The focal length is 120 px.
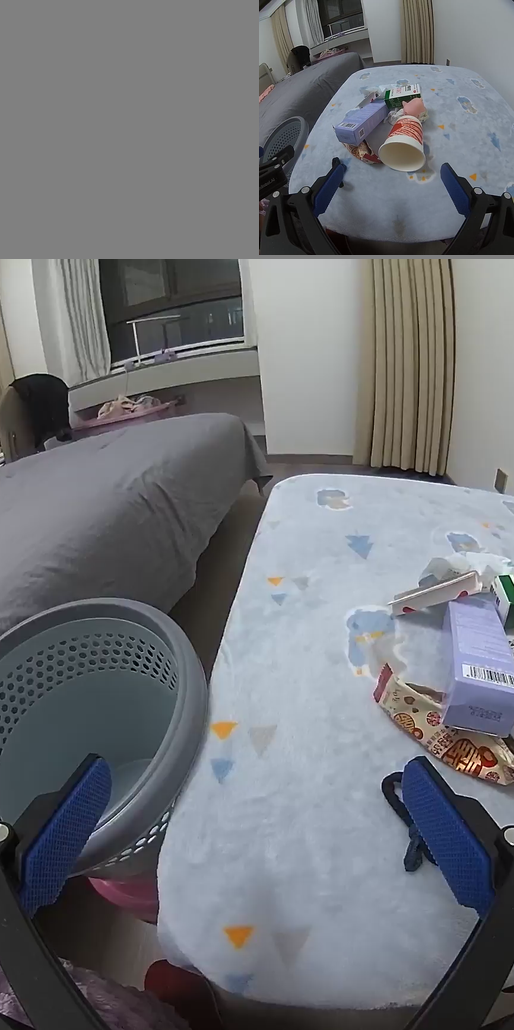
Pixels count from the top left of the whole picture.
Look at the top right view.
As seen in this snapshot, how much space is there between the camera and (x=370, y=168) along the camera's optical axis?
0.210 m

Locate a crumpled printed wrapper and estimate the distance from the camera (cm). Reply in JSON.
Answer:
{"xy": [363, 153], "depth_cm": 19.6}

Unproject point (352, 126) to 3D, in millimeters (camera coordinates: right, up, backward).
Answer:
(-54, 2, -188)

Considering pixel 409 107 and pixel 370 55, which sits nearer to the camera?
pixel 409 107

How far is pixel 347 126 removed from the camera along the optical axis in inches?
7.47

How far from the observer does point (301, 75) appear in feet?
3.125

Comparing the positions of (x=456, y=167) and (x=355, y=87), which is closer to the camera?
(x=456, y=167)

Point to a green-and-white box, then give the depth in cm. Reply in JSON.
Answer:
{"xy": [403, 95], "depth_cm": 24.1}

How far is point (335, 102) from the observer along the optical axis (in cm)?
39.3

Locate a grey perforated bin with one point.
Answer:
(285, 136)

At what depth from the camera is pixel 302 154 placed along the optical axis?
251 millimetres

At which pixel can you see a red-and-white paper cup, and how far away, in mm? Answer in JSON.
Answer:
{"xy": [405, 145], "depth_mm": 160}

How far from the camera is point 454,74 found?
459 millimetres

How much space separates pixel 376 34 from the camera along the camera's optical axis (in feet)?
5.220

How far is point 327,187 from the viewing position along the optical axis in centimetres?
7.6

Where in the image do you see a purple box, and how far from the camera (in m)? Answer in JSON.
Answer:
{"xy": [362, 123], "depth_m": 0.198}

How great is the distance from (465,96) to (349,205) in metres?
0.436

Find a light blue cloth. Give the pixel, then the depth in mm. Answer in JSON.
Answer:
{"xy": [460, 136], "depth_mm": 227}

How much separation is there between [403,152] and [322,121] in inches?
10.72

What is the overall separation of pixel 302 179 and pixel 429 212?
26.1 centimetres

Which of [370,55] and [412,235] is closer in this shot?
[412,235]

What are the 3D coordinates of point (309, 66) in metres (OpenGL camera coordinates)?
(-1.381, 1.108, -1.633)

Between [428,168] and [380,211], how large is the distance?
0.109m
